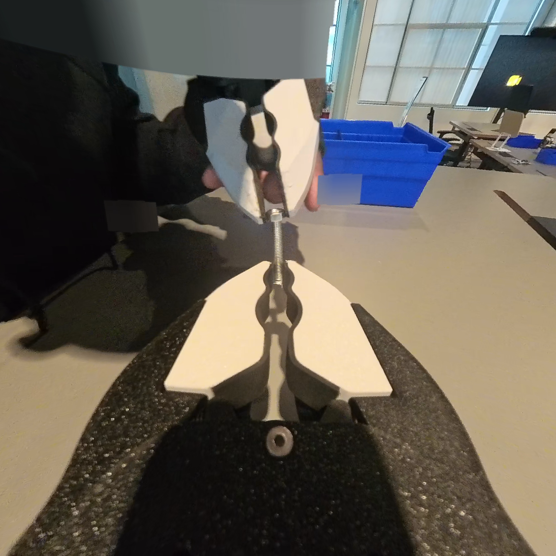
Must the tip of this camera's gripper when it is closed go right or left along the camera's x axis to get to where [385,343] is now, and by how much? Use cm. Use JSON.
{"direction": "right", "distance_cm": 3.6}

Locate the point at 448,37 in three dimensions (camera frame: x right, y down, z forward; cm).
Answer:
(329.5, -465.8, 451.8)

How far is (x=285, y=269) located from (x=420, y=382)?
8.4cm

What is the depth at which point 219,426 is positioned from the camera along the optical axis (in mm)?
51

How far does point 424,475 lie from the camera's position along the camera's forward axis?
44mm

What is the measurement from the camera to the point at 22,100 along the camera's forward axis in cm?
17.9

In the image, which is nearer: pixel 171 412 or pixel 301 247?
pixel 171 412

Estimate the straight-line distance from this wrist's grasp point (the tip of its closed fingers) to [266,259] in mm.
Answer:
156

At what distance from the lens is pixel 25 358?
0.620 ft

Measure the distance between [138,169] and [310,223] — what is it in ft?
0.80

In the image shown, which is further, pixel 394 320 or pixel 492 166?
pixel 492 166

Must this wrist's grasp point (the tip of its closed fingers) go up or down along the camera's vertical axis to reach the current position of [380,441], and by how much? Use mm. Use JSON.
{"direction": "down", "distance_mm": 45}

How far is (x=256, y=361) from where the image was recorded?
0.07 meters

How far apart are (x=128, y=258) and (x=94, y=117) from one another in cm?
14.9

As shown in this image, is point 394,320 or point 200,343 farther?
point 394,320

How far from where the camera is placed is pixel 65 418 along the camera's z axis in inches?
6.18

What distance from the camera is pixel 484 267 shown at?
29.2 cm

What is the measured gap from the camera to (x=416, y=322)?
0.23 meters

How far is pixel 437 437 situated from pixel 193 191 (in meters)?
0.33

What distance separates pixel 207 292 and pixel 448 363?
9.06 inches

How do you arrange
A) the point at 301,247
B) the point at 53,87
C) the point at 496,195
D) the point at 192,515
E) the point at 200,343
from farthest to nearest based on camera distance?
the point at 496,195, the point at 301,247, the point at 53,87, the point at 200,343, the point at 192,515

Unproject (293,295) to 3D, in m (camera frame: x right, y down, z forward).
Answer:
(0.007, 0.007, 0.097)

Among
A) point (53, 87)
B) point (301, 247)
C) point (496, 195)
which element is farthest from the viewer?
point (496, 195)

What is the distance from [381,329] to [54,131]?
301 mm

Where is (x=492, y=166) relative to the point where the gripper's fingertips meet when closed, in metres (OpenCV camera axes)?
(2.519, -1.306, 2.600)

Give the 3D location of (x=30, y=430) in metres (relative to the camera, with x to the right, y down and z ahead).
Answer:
(-0.161, 0.099, 0.151)

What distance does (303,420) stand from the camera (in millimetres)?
160
